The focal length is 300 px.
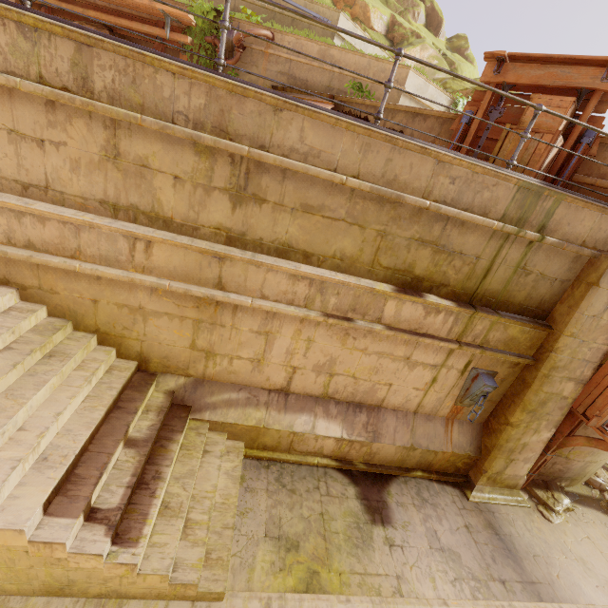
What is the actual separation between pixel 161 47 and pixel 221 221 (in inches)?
364

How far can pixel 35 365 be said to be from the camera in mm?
4176

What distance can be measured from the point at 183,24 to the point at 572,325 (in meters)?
13.0

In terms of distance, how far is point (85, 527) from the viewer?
11.2 feet

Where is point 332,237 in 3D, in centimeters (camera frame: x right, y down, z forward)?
(45, -104, 477)

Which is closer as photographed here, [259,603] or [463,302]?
[259,603]

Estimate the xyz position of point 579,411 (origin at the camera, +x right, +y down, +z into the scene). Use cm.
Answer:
(547, 214, 605)

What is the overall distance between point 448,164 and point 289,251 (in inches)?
104

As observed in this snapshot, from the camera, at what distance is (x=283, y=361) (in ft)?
18.2

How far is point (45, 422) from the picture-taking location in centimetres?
374

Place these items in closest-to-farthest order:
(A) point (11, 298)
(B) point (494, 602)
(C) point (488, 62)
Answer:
(A) point (11, 298) < (B) point (494, 602) < (C) point (488, 62)

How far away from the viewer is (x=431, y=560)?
5125mm

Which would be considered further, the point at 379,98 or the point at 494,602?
the point at 379,98

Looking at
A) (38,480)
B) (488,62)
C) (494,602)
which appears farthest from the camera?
(488,62)

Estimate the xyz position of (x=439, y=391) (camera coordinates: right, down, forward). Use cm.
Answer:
(274, 178, 615)

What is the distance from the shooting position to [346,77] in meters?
9.26

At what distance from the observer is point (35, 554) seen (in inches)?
125

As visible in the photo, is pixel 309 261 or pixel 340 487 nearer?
pixel 309 261

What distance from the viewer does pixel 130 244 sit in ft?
14.5

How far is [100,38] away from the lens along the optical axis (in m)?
3.49

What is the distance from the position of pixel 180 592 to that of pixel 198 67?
6.48 m

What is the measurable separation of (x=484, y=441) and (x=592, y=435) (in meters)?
2.36

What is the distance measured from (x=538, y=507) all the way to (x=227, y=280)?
817 cm
